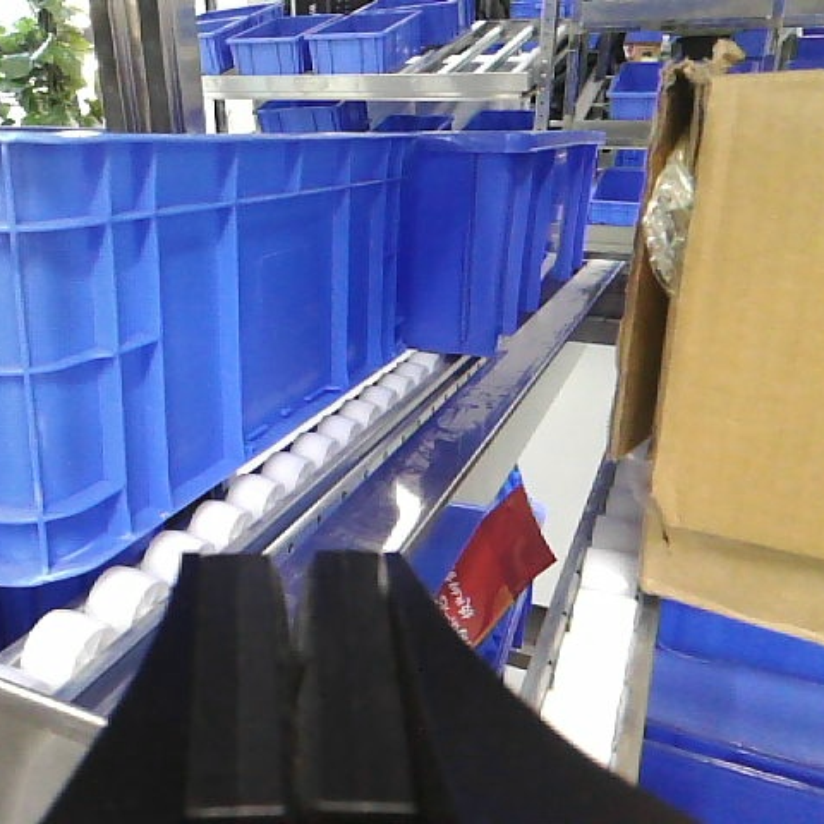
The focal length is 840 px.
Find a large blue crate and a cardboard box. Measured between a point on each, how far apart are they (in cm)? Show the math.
Large blue crate: pixel (21, 339), depth ≈ 29.1 cm
Cardboard box: pixel (730, 364), depth ≈ 29.4 cm
Difference across the image ≈ 24.3 cm
Depth difference = 29.4 - 29.1 = 0.3 cm
Straight-line distance = sqrt(difference across the image^2 + depth difference^2) = sqrt(24.3^2 + 0.3^2) = 24.3 cm
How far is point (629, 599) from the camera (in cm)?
33.7
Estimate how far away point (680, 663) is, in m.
1.057
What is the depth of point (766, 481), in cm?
29.6
